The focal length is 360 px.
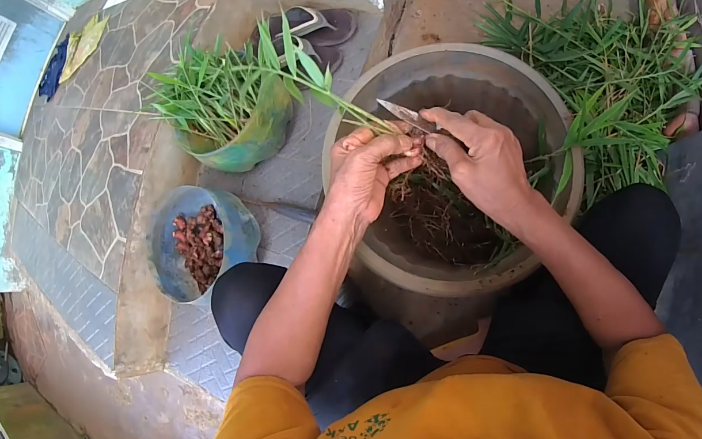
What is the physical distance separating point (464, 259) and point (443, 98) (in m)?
0.310

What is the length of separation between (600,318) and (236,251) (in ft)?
1.880

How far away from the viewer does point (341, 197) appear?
34.9 cm

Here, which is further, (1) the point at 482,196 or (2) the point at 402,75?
(2) the point at 402,75

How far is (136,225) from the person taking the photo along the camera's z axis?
0.677 m

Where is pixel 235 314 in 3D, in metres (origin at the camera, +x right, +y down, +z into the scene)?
(-0.139, 0.112, 0.396)

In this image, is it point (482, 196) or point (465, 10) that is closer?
point (482, 196)

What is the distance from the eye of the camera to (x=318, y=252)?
14.02 inches

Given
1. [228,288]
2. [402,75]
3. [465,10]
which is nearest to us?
[228,288]

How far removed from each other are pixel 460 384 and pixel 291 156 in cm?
60.6

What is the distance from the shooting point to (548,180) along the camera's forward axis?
1.606 ft

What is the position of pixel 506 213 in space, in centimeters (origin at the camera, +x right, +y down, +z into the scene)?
(14.7, -0.6, 31.3)

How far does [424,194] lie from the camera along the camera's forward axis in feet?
2.300

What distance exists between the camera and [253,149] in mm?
669

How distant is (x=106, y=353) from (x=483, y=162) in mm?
887

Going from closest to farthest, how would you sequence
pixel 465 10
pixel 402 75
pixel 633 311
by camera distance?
pixel 633 311 → pixel 402 75 → pixel 465 10

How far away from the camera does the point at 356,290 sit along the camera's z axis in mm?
782

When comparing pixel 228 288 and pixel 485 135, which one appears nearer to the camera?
pixel 485 135

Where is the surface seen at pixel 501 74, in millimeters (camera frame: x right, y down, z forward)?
(241, -240, 506)

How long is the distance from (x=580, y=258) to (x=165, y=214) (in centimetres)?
77.0

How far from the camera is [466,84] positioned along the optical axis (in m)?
0.581

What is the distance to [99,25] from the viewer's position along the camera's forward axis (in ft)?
2.873

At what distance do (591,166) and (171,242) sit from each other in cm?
95.9
